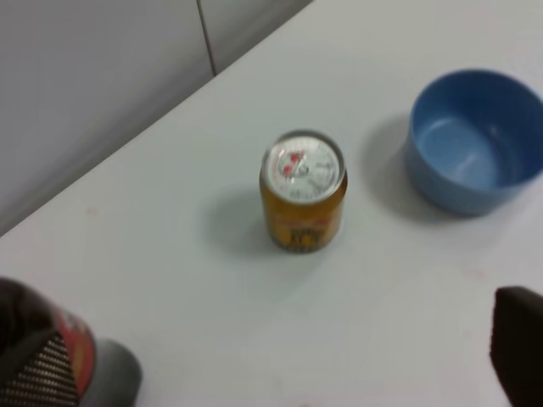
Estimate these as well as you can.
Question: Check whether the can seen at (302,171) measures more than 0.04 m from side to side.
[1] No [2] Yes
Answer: [2] Yes

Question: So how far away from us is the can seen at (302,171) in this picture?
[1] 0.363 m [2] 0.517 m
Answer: [1] 0.363 m

